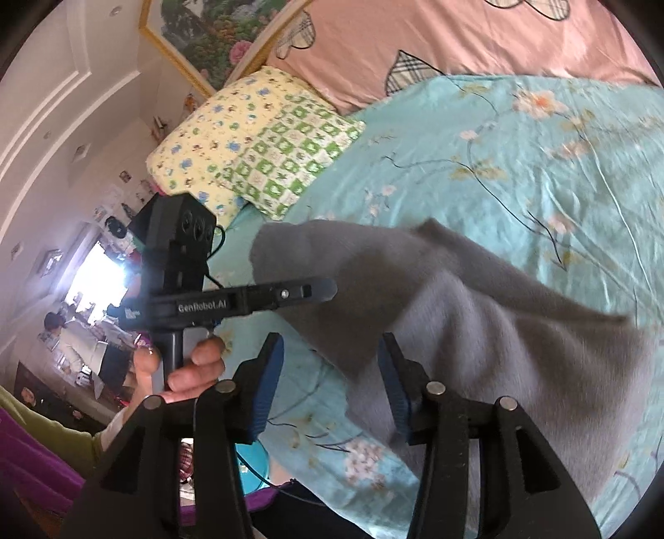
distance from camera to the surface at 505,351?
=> around 120 mm
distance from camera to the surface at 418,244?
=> around 241 mm
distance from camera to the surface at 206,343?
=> around 196 mm
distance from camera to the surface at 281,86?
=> around 609 mm
